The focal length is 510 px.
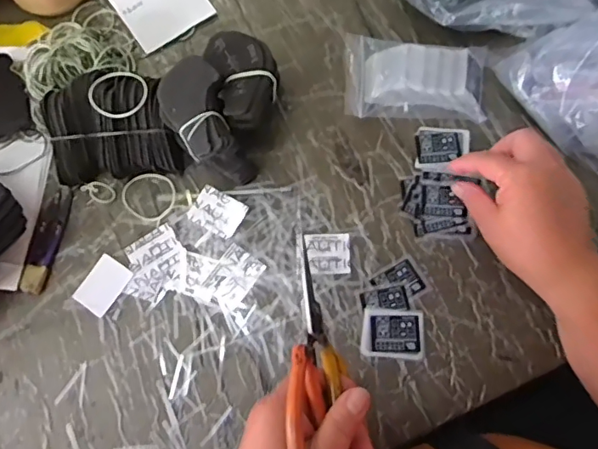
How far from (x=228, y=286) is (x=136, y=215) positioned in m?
0.115

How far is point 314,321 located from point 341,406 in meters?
0.059

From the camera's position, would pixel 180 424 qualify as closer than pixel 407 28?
Yes

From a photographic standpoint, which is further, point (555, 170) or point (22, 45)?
point (22, 45)

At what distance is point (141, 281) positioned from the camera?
463 millimetres

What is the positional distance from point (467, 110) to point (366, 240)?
0.527 feet

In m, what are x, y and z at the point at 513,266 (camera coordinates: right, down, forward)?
(0.166, 0.033, 0.398)

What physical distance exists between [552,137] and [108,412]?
1.518ft

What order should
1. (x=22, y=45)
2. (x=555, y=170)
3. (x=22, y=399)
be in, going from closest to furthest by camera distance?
1. (x=555, y=170)
2. (x=22, y=399)
3. (x=22, y=45)

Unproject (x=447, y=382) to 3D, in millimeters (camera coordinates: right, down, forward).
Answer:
(121, 129, 420)

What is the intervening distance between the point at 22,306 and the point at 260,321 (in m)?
0.218

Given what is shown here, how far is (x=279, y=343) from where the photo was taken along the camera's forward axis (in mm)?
440

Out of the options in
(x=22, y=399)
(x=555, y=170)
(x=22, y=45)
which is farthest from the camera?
(x=22, y=45)

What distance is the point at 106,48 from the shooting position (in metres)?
0.535

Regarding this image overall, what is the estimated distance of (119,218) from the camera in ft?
1.600

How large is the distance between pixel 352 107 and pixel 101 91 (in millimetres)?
231

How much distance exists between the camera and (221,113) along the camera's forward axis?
448mm

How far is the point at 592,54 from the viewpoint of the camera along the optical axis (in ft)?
1.335

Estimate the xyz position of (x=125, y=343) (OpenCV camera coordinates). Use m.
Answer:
(-0.151, 0.103, 0.447)

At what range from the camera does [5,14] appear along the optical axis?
0.575 meters

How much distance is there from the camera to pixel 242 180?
19.31 inches

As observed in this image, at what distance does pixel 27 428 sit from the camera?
1.403ft

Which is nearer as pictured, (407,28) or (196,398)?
(196,398)
